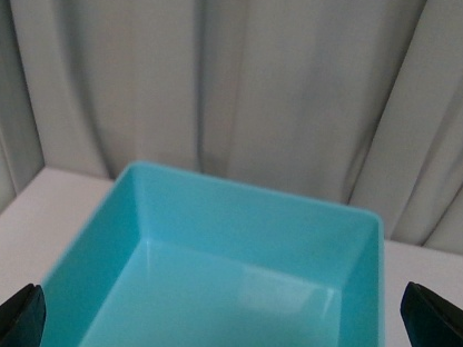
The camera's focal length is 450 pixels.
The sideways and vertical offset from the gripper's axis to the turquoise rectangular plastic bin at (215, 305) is 2.8 cm to the right and 23.6 cm down.
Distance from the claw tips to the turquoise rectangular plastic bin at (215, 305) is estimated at 33.6 cm.
